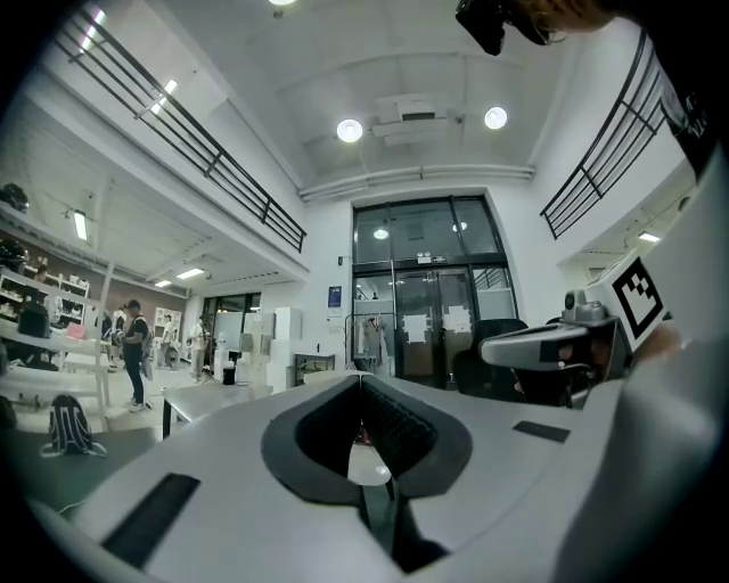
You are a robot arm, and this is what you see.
Which is nearest the camera out of the surface at 319,155 and the surface at 222,253?

The surface at 222,253

what is distance of the surface at 427,142 to the camera
Give it in centimeters.

325 cm

Work out how far the surface at 381,295 is from the camera's viewpoint. Give it in centimeters.

353 cm

camera-to-surface at 357,230 minus camera-to-surface at 519,326? Give it in centimeters.

350 cm

How far does the surface at 377,172 lie from the point of view of this shot? Give it in centimeters.

354 cm

How far is the surface at 222,253 located from the surface at 357,230? Give it in centimeters.

303 cm

